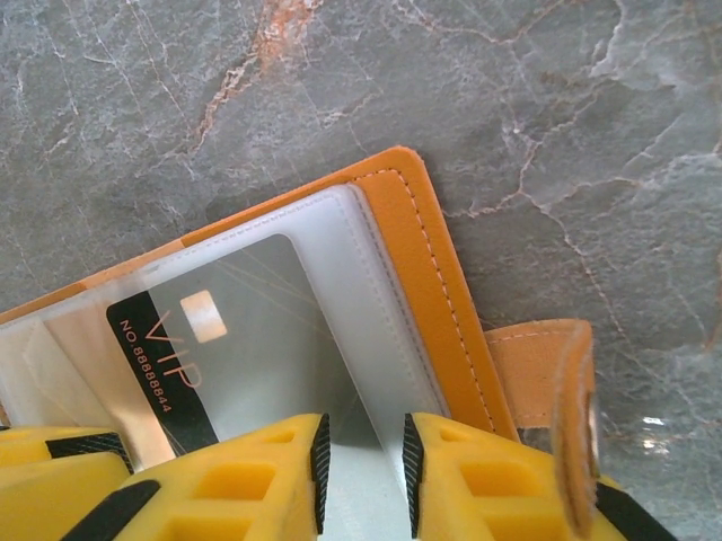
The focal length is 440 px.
Are the camera and the spot at pixel (432,287) separated by more than 2.6 in? Return a boolean. true
Who's farther from the camera here, the spot at pixel (10,231) or the spot at pixel (283,326)? the spot at pixel (10,231)
Work out how far the spot at pixel (228,260) is from the camera's viewpoint. 3.7 in
What's the camera depth reading for the spot at pixel (542,34)? 3.0 in
Depth reading at the spot at pixel (649,23)? 2.8 in
